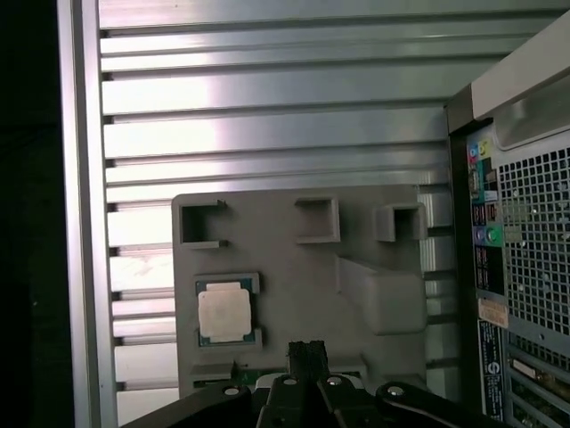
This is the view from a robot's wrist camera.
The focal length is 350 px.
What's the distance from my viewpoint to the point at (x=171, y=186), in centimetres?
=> 31.8 centimeters
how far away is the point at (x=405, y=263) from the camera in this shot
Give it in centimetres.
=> 31.4 centimeters
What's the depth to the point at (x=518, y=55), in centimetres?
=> 21.6 centimeters
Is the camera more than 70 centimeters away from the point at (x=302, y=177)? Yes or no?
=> no
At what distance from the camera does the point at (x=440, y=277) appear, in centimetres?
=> 32.0 centimeters
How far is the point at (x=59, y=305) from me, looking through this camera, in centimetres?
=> 114.0 centimeters
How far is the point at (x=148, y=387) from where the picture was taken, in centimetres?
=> 31.2 centimeters
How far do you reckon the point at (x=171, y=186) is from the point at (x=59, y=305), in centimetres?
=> 108.2 centimeters
